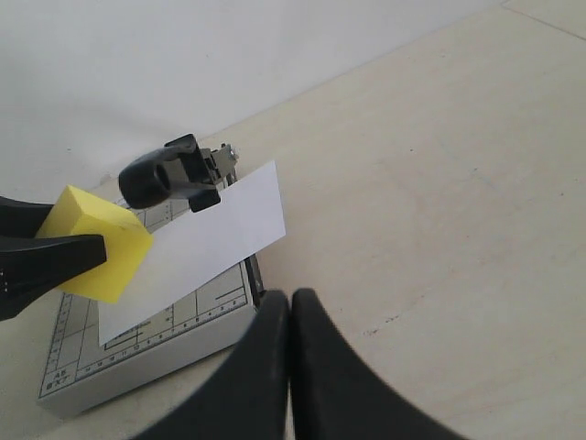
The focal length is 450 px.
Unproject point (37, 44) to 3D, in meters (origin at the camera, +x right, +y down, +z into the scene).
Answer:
(-0.290, -0.179, 0.520)

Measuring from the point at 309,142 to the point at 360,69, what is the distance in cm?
15.7

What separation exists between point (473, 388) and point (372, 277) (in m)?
0.107

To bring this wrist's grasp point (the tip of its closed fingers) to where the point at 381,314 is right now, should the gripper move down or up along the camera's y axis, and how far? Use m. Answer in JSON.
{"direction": "down", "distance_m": 0.049}

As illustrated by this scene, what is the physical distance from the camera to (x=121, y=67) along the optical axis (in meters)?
0.555

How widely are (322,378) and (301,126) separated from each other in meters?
0.498

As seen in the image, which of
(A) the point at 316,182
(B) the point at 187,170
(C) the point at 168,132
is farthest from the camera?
(C) the point at 168,132

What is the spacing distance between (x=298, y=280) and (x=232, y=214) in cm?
8.9

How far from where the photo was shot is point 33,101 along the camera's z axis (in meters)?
0.557

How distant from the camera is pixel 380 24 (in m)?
0.591

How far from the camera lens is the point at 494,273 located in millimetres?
312

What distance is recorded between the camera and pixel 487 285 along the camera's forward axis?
0.308 meters

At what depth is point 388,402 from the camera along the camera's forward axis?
68 mm

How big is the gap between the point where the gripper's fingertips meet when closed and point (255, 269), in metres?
0.253

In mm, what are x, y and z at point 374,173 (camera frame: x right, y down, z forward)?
(80, -27, 438)

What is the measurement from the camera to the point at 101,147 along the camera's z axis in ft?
2.005

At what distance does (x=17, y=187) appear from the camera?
2.033 feet

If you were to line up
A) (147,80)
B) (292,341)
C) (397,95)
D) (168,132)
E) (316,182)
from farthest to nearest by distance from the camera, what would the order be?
(168,132) > (147,80) > (397,95) > (316,182) > (292,341)

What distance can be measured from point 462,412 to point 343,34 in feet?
1.552

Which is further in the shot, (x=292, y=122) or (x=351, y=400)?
(x=292, y=122)

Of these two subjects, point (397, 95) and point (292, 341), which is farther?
point (397, 95)

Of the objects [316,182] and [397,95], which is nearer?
[316,182]

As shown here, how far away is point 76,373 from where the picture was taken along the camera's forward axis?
0.337 meters

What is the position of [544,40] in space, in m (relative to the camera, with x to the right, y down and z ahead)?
(0.276, -0.175, 0.497)

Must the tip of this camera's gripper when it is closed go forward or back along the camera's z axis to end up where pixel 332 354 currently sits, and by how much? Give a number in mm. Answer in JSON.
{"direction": "back", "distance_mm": 36}

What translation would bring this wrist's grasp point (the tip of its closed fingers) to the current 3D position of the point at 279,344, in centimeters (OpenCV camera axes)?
(-0.2, -0.4, -3.2)

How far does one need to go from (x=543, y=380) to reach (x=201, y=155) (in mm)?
236
